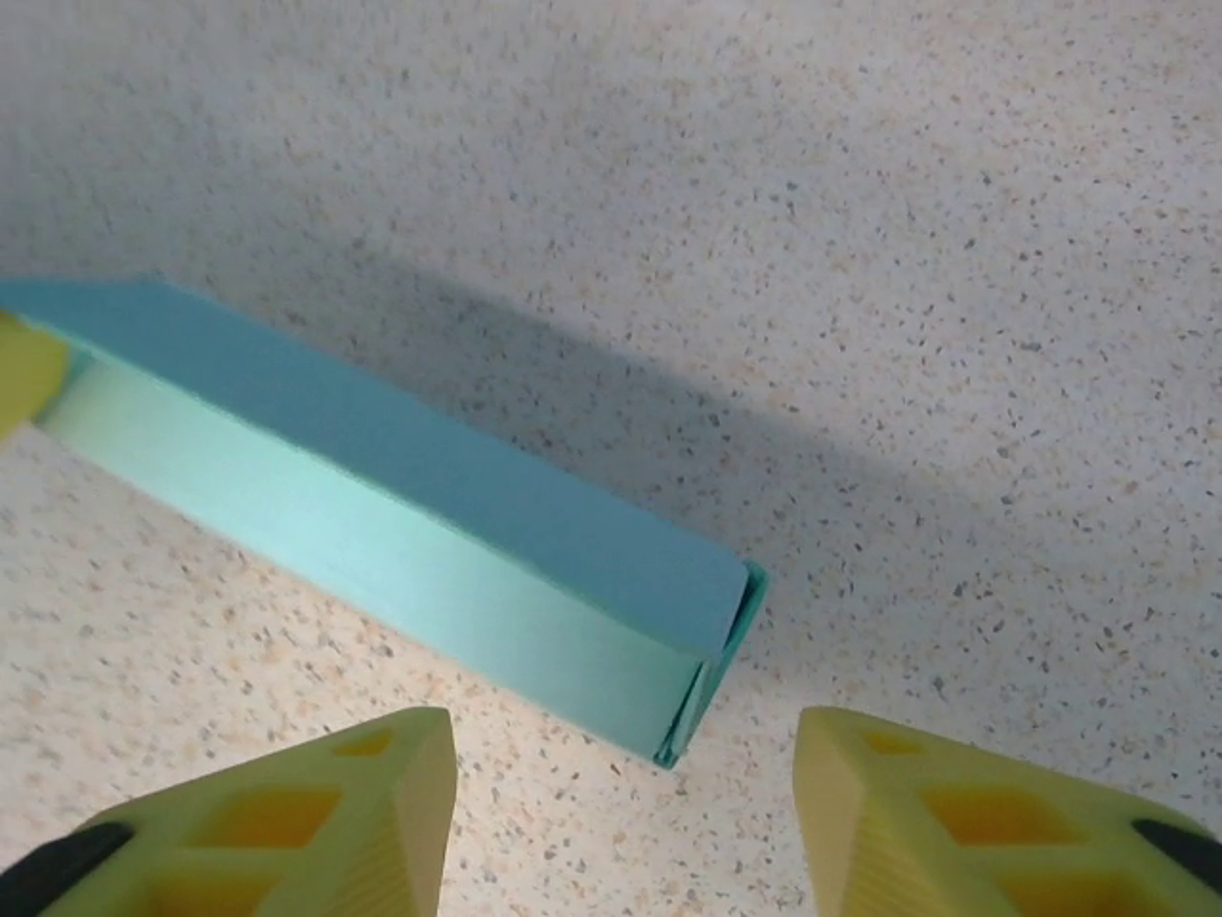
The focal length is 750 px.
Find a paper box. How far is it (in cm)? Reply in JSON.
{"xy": [329, 514], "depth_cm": 14.6}
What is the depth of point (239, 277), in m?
0.285
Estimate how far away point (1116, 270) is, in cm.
28.2
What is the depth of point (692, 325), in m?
0.276
